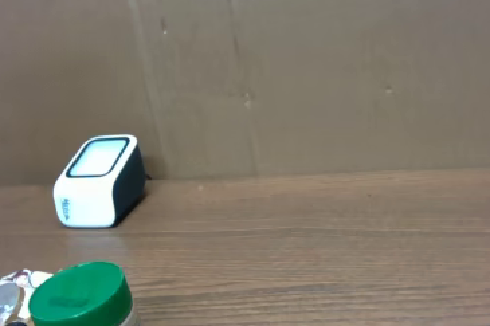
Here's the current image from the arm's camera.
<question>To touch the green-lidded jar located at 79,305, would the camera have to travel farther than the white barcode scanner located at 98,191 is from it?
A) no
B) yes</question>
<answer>A</answer>
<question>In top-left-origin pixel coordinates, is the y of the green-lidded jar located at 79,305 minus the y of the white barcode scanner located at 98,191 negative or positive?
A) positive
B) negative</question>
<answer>A</answer>
